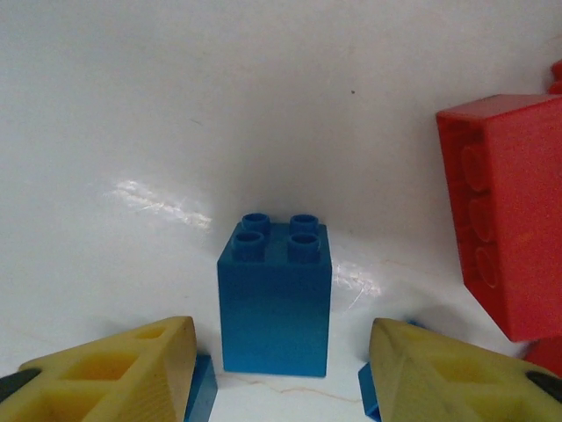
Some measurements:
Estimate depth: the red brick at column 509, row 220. The red brick at column 509, row 220 sits about 8.4 cm away.
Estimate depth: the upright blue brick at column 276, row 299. The upright blue brick at column 276, row 299 sits about 9.6 cm away.
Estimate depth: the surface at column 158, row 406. The surface at column 158, row 406 sits about 6.9 cm away.
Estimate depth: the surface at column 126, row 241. The surface at column 126, row 241 sits about 13.0 cm away.
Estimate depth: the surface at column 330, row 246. The surface at column 330, row 246 sits about 12.4 cm away.
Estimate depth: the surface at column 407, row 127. The surface at column 407, row 127 sits about 10.9 cm away.
